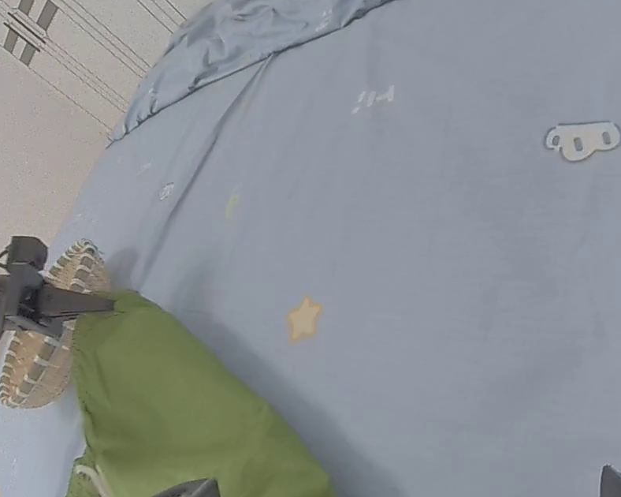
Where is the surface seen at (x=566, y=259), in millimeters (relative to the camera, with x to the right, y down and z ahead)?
(142, 4, 200)

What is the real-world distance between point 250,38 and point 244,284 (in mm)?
567

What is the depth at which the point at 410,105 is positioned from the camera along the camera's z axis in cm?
36.6

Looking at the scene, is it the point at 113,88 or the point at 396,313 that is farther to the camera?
the point at 113,88

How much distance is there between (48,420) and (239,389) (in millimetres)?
511

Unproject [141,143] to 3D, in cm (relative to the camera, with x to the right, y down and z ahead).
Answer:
(-42.6, -26.0, 100.6)

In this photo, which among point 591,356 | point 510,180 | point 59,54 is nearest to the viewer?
point 591,356

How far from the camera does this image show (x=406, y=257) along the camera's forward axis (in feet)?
0.908

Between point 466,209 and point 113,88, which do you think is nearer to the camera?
point 466,209

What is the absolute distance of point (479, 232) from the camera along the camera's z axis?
248 millimetres

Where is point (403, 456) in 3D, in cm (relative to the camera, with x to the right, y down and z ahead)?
(4.9, 11.5, 20.5)

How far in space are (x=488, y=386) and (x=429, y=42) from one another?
36.7 cm

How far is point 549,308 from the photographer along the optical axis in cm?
19.2

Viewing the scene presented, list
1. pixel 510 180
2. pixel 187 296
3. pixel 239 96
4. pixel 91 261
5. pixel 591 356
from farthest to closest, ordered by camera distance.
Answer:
1. pixel 239 96
2. pixel 91 261
3. pixel 187 296
4. pixel 510 180
5. pixel 591 356

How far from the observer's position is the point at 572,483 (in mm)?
142

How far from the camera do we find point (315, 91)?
50.8 cm

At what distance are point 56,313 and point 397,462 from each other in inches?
14.05

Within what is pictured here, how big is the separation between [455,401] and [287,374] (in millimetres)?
134

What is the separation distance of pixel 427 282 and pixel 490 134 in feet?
0.418

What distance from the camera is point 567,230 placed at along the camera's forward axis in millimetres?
207

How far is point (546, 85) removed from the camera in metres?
0.272

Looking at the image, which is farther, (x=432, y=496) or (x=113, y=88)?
(x=113, y=88)

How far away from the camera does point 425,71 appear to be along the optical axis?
15.01 inches
